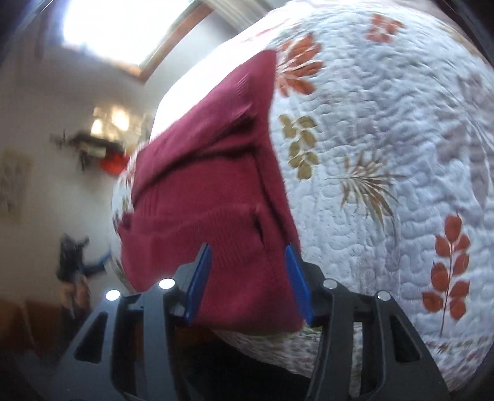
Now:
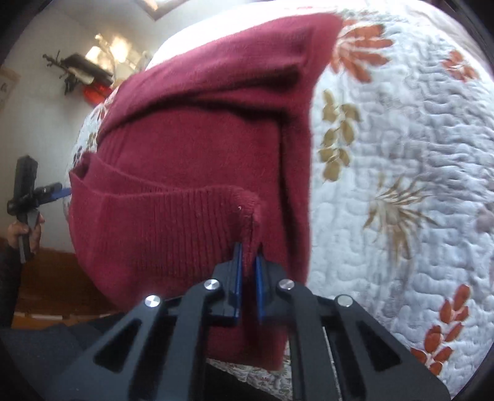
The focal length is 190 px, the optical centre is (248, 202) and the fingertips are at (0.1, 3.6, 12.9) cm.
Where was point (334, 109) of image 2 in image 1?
[292, 126]
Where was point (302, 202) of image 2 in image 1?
[280, 200]
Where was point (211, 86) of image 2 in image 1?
[203, 144]
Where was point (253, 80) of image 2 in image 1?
[226, 131]
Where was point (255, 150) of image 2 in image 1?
[242, 177]
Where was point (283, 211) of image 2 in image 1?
[270, 209]
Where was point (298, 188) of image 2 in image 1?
[275, 192]
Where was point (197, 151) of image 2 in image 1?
[206, 188]
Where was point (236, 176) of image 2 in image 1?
[234, 197]
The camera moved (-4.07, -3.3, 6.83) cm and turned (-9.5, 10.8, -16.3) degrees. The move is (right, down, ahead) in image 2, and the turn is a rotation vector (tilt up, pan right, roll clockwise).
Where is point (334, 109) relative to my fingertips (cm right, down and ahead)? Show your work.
Match in image 1: (292, 126)
Lens distortion: too large to triangulate
Depth ~ 16.9 cm
Right of the camera ~ 9.1 cm
Down from the camera ~ -9.8 cm
Offset = (right, down, depth) - fingertips = (9.1, -9.8, 16.9) - (0.1, 3.6, 12.9) = (9.0, -13.4, 4.0) cm
Between the fingers? no
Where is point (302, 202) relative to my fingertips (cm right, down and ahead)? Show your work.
Match in image 1: (280, 200)
Lens distortion: small
With the camera's turn undone = (280, 200) rotated by (9.5, -10.8, 16.3) degrees = (248, 173)
Parallax in x = 248 - 302 = -54 px
Pixels from centre = 248 - 248 = 0 px
Depth = (focal length * move right - pixels from centre * move ahead) / parallax = (190 * (-4.07) - 0 * 6.83) / (-54) = (-773.3 - 0) / (-54) = -773.3 / (-54) = 14.3 cm
Right of the camera = (x - centre x) * depth / focal length = (302 - 248) * 14.3 / 190 = 4.1 cm
Down from the camera = (y - centre y) * depth / focal length = (202 - 202) * 14.3 / 190 = 0.0 cm
Offset = (right, down, depth) - fingertips = (4.1, 0.0, 14.3) - (0.1, 3.6, 12.9) = (4.0, -3.6, 1.4) cm
Between the fingers? no
